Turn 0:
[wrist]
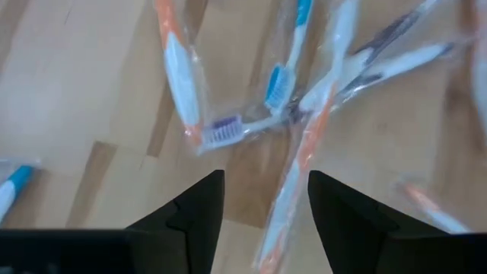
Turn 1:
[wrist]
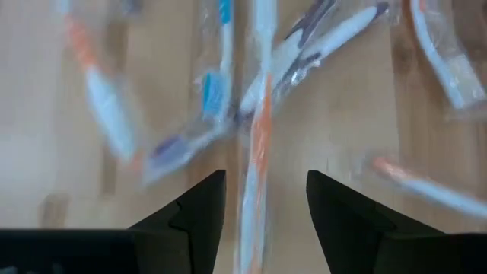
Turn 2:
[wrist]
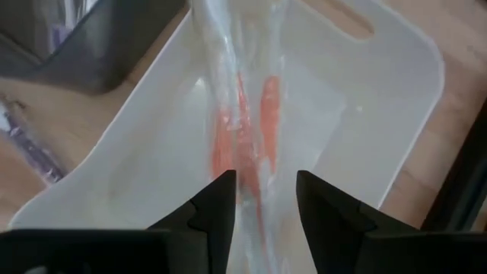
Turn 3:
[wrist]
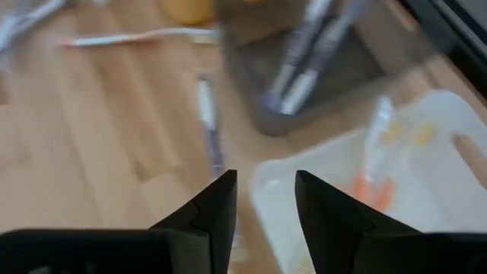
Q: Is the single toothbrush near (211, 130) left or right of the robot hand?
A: left
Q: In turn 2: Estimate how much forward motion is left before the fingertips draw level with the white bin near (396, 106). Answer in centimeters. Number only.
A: 11.1
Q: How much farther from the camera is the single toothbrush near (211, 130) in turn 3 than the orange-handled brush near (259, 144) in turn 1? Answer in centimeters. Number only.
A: 11.1
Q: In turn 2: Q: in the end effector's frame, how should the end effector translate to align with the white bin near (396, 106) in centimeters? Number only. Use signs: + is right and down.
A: (+12.0, -0.7)
